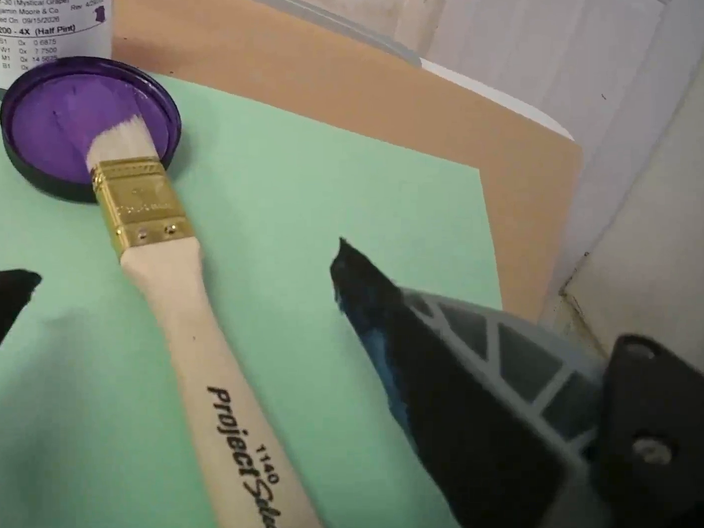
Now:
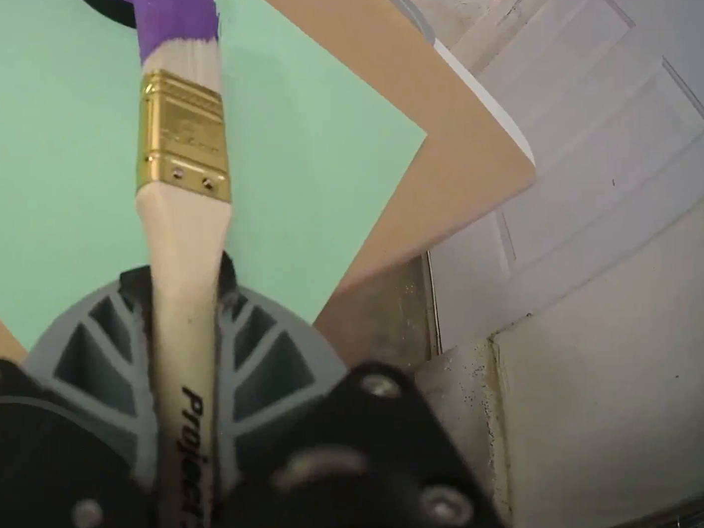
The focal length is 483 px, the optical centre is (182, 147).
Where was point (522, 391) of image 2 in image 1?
[616, 328]
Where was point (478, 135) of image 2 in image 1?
[516, 140]
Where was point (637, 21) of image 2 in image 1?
out of view
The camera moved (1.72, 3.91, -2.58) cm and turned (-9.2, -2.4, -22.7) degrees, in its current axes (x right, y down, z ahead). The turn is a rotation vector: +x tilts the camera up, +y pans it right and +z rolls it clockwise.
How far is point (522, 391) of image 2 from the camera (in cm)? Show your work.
Match in image 1: (616, 328)
Lens distortion: too large to triangulate
Depth by eye ≈ 79.0 cm
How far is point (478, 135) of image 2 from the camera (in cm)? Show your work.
Match in image 1: (516, 140)
Lens distortion: too large to triangulate
Depth by eye ≈ 27.7 cm
